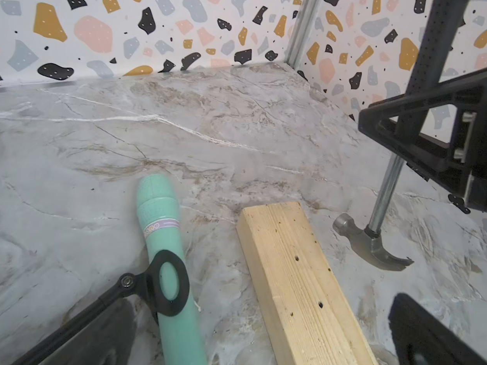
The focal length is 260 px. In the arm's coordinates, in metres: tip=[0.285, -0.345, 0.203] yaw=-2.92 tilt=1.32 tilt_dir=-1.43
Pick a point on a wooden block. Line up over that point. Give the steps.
Wooden block: pixel (318, 342)
Where the gripper would land: below the image
Error right in the image ≈ 0.095 m
Error up in the image ≈ 0.037 m
Image right, in the arm's axes = (cos(yaw), sin(yaw)) = (cos(-2.92), sin(-2.92)) = (-0.976, -0.220)
Image up, in the arm's axes = (-sin(yaw), cos(yaw)) = (0.220, -0.976)
Move = error right · image right + error up · image up = 0.095 · (-0.976, -0.220) + 0.037 · (0.220, -0.976) = (-0.085, -0.057) m
New position = tip + move = (0.285, -0.345) + (-0.085, -0.057) = (0.200, -0.402) m
Distance to move = √((-0.085)² + (-0.057)²) = 0.102 m
Lined up already (within 0.02 m)? 0.102 ≥ 0.02, so no
